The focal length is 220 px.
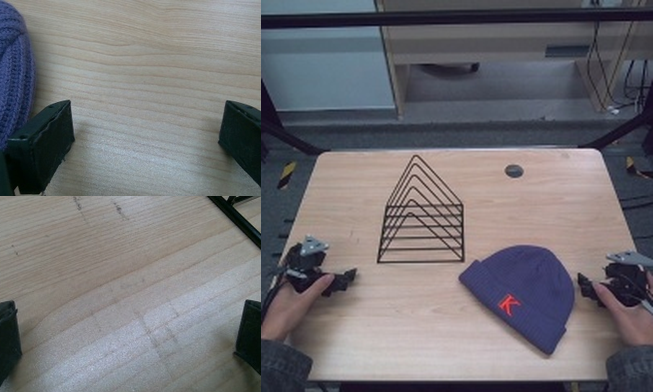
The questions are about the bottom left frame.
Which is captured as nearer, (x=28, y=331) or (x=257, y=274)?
(x=28, y=331)

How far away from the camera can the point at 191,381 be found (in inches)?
3.74

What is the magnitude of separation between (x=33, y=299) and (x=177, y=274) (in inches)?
2.89

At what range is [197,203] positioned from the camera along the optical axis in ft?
0.468

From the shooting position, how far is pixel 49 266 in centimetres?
11.4

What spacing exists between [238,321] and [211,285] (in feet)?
0.069

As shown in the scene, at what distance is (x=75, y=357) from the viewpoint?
9.5 cm

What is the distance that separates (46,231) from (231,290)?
0.103 metres

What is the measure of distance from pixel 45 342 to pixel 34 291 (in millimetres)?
27

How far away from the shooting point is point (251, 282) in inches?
4.72

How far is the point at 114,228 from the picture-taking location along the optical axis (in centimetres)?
12.9

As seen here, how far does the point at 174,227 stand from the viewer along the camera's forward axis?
0.132 m

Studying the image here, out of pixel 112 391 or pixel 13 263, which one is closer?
pixel 112 391

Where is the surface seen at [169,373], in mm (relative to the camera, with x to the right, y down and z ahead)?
(16, 33, 96)

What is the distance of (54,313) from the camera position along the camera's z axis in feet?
0.336

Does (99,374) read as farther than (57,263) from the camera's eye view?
No

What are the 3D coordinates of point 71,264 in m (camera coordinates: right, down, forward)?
(-0.031, -0.015, 0.115)

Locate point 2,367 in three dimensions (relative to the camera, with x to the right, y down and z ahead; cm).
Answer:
(-4.3, 2.5, 7.0)

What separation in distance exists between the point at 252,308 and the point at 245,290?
1.47 inches

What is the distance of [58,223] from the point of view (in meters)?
0.127

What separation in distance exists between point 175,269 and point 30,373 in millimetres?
85
